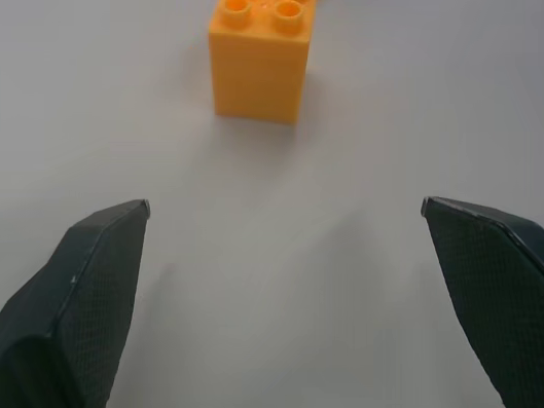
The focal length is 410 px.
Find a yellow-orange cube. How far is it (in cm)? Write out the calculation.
Position in the image: (263, 45)
Edges: (208, 36), (307, 49)
Apparent size = sqrt((307 - 208)^2 + (49 - 36)^2) = 100 px
Physical size: about 3.1 cm
Distance from the camera = focal length * physical size / apparent size = 410 * 3.1 / 100 = 12.7 cm
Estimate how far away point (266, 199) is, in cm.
13.3
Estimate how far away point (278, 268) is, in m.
0.119
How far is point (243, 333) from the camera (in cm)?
10.7
